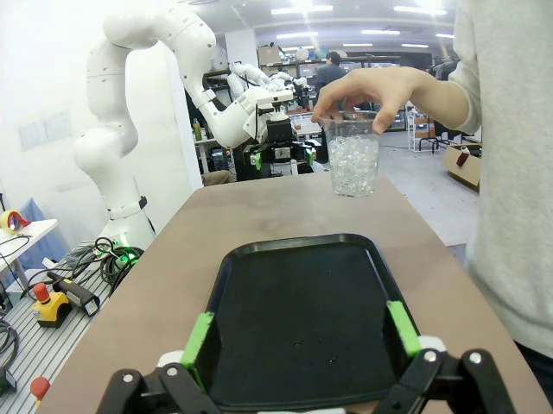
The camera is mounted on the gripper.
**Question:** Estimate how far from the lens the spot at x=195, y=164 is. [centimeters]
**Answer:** About 206.4 cm.

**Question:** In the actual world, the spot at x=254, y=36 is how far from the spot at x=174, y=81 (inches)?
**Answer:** Approximately 185.0 in.

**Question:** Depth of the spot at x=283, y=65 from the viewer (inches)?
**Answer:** 215.2 in or so.

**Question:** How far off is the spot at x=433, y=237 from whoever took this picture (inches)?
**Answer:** Maybe 19.1 in.

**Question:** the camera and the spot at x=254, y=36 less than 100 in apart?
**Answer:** no

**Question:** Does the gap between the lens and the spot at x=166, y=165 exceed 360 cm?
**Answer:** no

